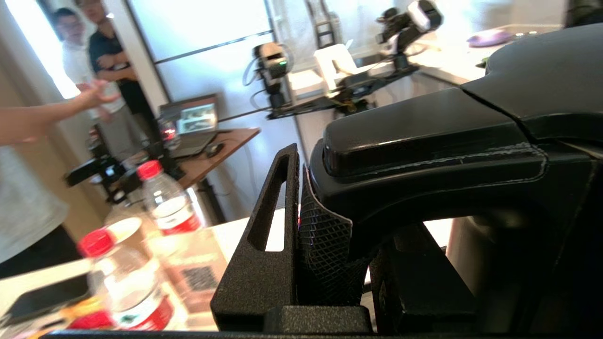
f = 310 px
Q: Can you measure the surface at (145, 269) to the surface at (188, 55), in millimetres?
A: 1418 mm
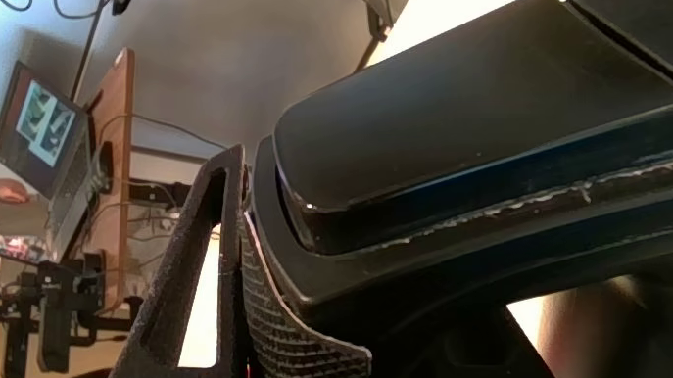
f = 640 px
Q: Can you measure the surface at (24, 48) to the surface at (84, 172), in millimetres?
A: 424 mm
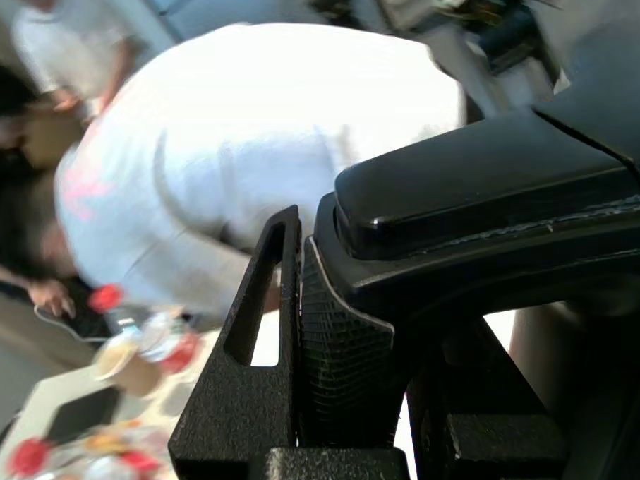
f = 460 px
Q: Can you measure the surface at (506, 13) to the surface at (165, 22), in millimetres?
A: 1056 mm
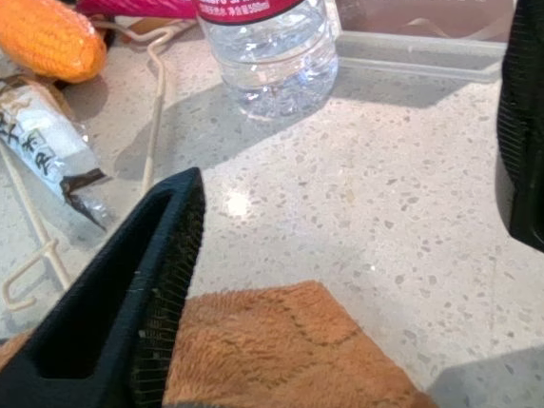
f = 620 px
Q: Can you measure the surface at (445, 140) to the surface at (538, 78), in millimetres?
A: 172 mm
